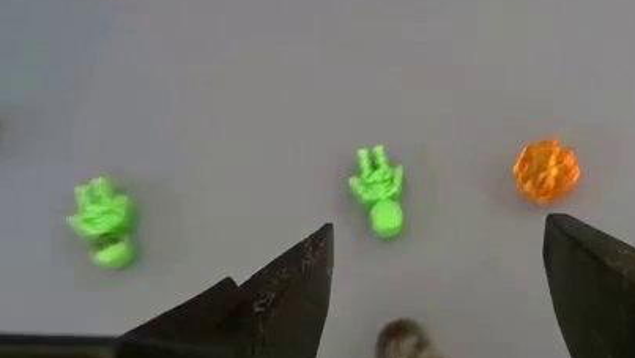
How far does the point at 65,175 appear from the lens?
0.717 ft

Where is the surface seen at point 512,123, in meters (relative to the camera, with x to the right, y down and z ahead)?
(0.082, -0.023, 0.205)

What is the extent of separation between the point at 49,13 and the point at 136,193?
0.373ft

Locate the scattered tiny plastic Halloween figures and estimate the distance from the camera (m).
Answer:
(377, 191), 0.188 m

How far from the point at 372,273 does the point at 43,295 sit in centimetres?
11.9

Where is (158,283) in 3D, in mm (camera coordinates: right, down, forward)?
(-57, 37, 195)

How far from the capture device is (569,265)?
87 mm

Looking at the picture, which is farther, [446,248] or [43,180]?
[43,180]

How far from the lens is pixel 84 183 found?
8.51 inches

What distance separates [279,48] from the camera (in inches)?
9.24

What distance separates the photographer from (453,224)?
19.0cm

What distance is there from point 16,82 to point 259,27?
0.11m

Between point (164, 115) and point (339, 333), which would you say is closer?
point (339, 333)

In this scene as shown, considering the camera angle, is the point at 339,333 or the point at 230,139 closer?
the point at 339,333

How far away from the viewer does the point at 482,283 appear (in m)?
0.18

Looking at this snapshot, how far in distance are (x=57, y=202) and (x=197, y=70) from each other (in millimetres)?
78

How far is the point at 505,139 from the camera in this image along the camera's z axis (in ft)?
0.66

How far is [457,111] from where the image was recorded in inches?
8.29
